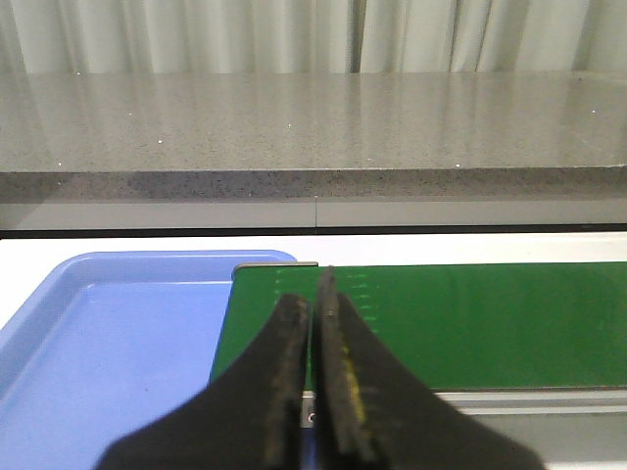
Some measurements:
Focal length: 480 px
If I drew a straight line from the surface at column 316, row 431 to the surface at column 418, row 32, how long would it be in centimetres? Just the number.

108.8

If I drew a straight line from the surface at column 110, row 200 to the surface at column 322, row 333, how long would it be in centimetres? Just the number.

58.2

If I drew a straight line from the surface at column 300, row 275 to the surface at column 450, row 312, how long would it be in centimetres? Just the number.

13.4

